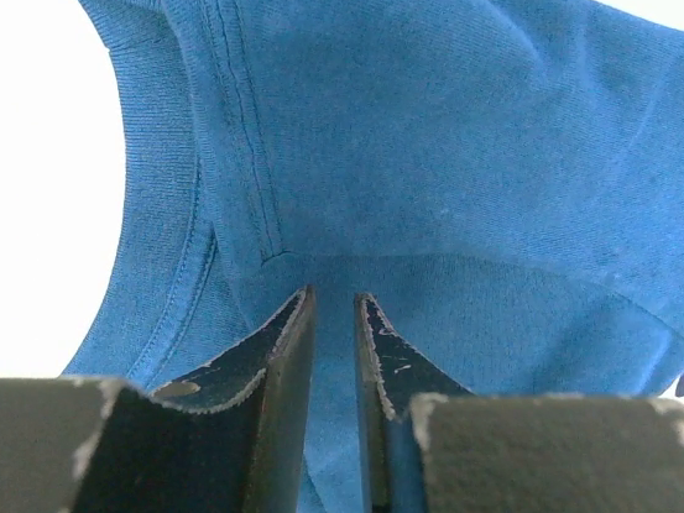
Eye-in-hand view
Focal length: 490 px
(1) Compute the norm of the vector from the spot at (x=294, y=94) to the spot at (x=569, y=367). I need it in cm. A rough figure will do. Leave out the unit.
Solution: 16
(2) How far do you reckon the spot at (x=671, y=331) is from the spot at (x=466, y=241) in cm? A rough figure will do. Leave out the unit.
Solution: 11
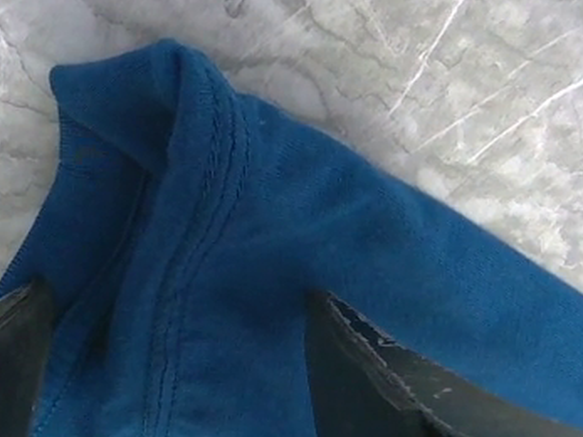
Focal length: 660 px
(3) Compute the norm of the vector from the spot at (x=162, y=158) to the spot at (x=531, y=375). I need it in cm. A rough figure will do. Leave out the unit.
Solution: 11
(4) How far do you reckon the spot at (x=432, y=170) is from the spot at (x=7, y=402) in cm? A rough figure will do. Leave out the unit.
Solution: 10
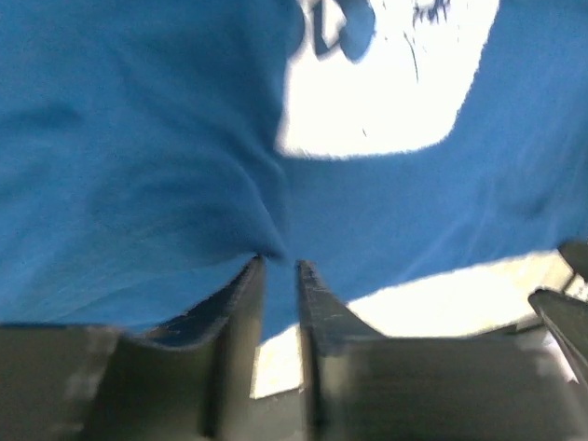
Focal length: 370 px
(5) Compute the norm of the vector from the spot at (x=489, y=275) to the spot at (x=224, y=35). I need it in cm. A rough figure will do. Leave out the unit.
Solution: 33
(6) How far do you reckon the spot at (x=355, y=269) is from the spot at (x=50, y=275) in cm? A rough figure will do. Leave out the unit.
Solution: 18
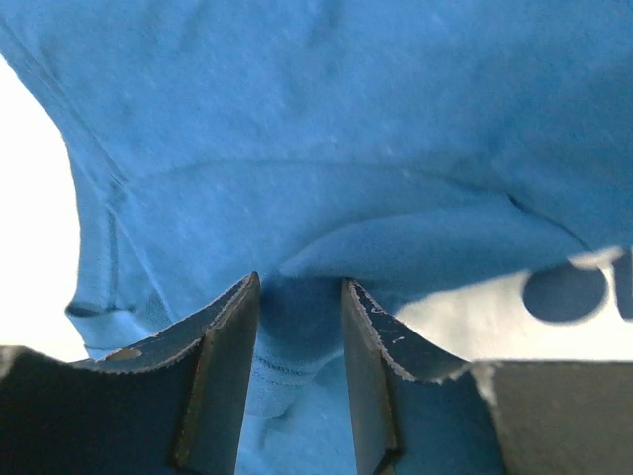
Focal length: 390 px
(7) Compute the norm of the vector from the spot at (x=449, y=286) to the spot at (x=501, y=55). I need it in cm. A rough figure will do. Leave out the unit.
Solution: 8
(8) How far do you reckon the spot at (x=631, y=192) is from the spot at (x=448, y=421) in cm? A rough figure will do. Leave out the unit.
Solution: 12
